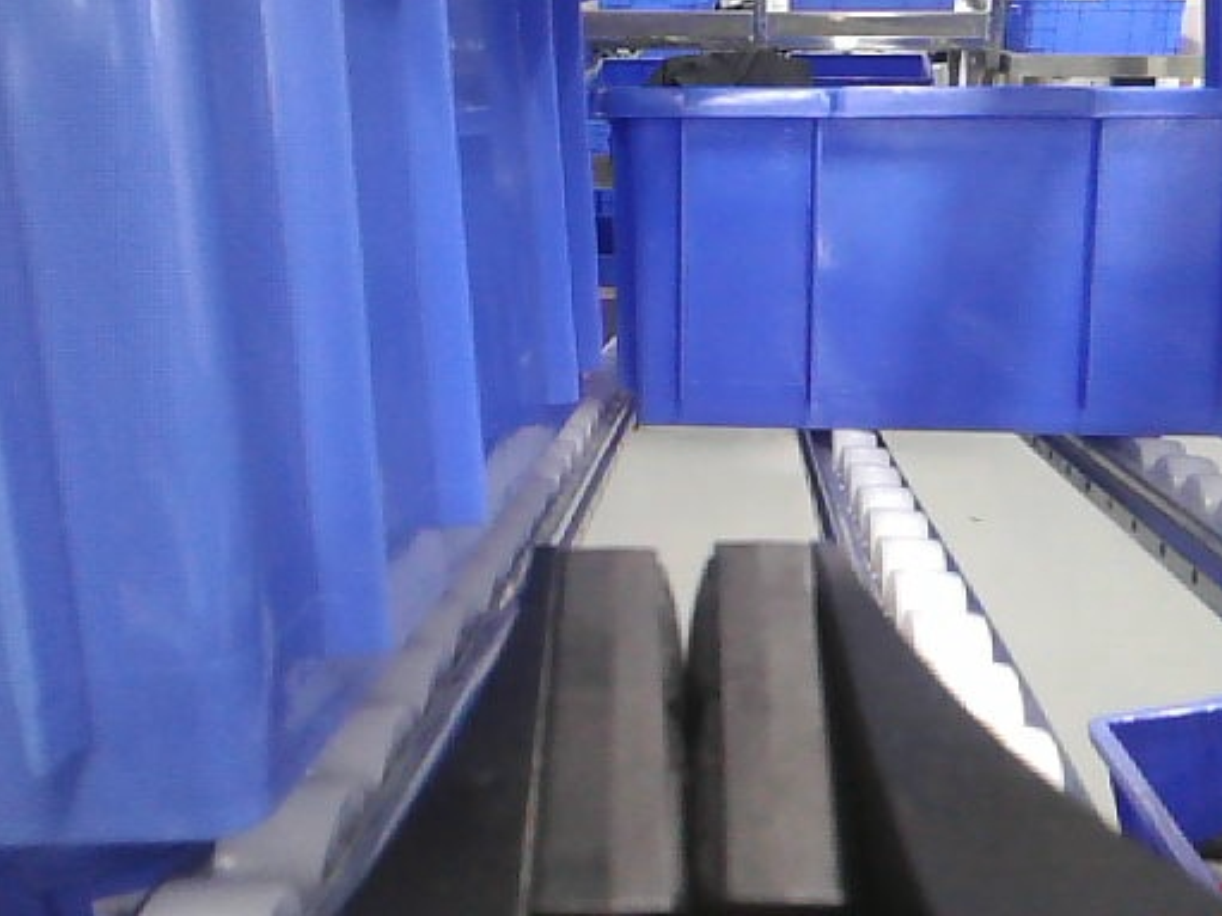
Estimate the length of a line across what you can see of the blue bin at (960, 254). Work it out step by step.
Real span ~ 16.9 cm
Endpoints: (956, 425), (964, 88)
Apparent span = sqrt((964 - 956)**2 + (425 - 88)**2) = 337 px
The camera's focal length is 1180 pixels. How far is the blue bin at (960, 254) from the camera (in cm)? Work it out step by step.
Depth = focal length * real span / apparent span = 1180 * 16.9 / 337 = 59.2 cm
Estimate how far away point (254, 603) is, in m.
0.207
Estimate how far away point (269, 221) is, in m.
0.210
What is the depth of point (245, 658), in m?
0.203
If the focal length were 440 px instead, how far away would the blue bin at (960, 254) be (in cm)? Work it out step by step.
Depth = focal length * real span / apparent span = 440 * 16.9 / 337 = 22.1 cm
